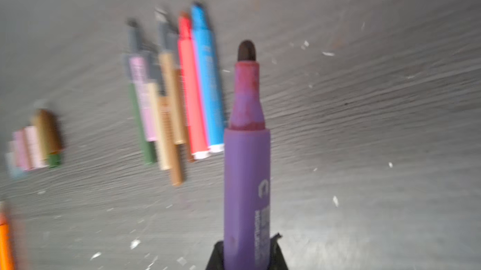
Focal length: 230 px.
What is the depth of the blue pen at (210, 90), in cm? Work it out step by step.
True size ≈ 12.1 cm
Edge pixels: (198, 5), (219, 152)
Size in pixels = √((219 − 198)² + (152 − 5)²) = 148 px
Distance = focal length × true size ÷ size in pixels = 230 × 12.1 ÷ 148 = 18.8 cm
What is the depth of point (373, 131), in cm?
15.5
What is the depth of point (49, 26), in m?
0.321
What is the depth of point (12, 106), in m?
0.372
